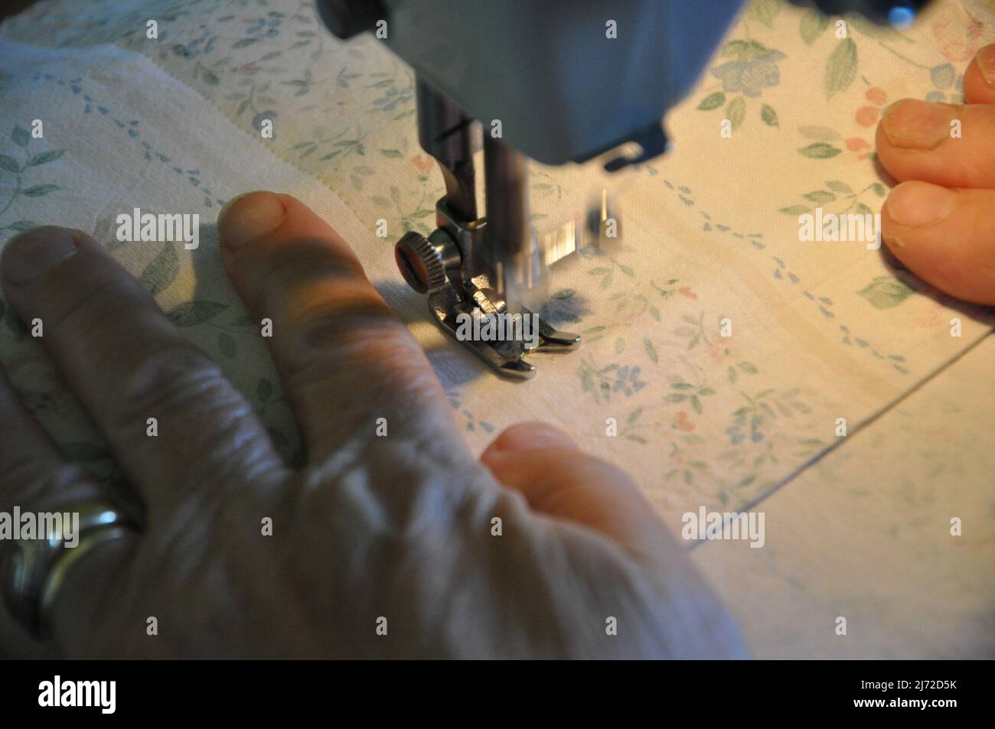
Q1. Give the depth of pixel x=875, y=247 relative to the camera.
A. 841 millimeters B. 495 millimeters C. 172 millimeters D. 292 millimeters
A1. D

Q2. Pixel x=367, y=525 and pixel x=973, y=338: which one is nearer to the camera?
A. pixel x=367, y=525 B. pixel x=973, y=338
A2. A

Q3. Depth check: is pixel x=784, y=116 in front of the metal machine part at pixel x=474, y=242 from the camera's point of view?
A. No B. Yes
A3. A

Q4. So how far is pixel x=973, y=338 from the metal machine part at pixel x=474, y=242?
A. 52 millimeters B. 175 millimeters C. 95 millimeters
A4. C

